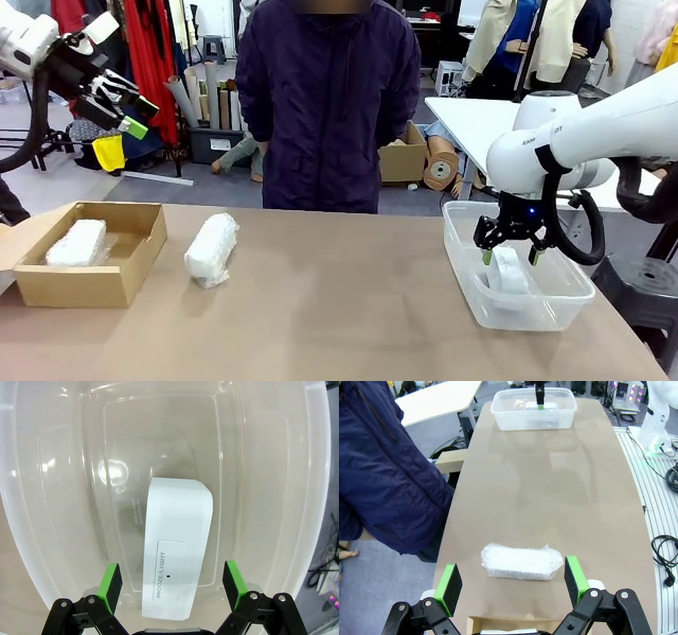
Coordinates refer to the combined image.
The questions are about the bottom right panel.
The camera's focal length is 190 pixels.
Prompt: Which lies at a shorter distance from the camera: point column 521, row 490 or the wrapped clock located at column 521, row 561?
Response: The wrapped clock located at column 521, row 561 is the nearer one.

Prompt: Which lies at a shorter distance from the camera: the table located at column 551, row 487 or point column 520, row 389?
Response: The table located at column 551, row 487 is the nearer one.

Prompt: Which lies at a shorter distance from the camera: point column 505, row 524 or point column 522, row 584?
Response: Point column 522, row 584 is the nearer one.

